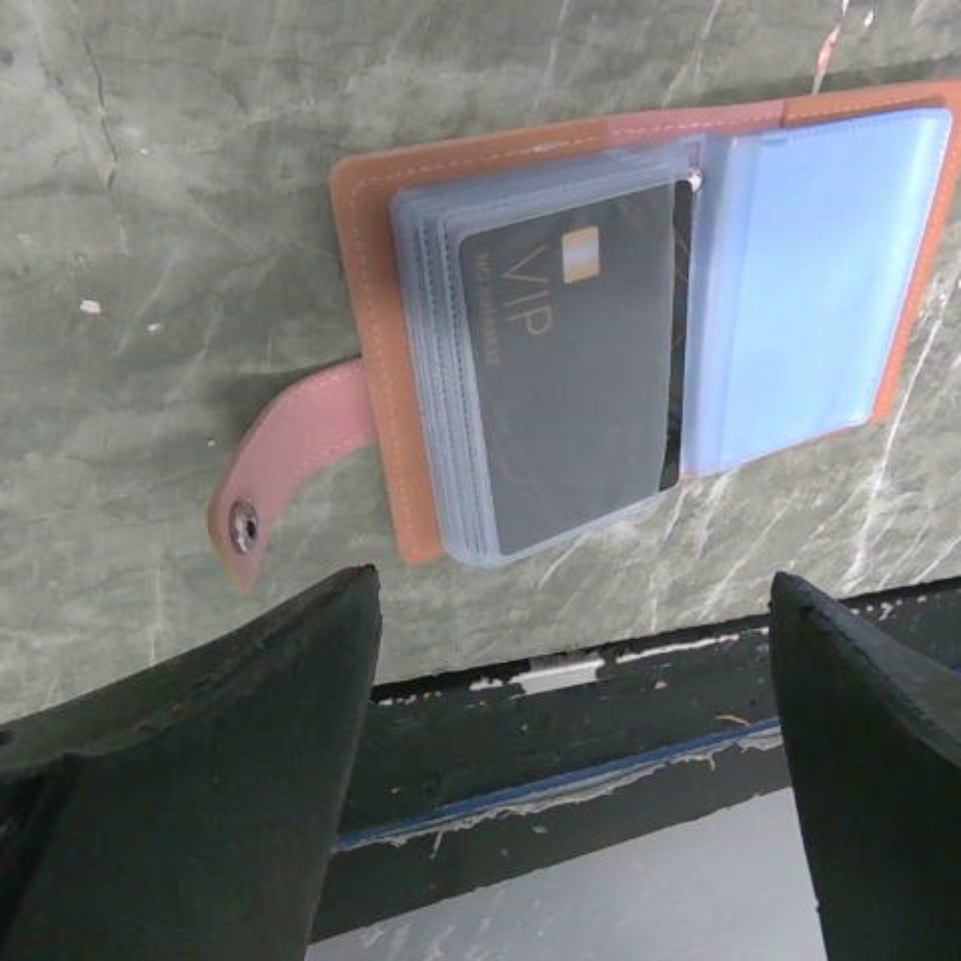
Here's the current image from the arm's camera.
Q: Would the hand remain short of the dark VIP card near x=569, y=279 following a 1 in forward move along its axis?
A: Yes.
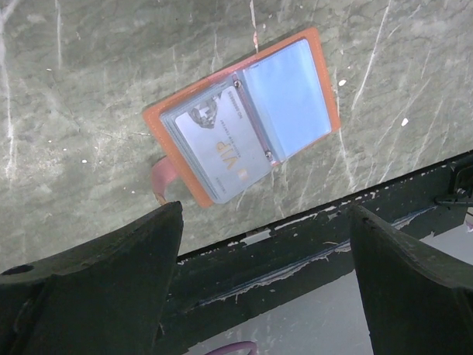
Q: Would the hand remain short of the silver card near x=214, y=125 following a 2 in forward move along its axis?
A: Yes.
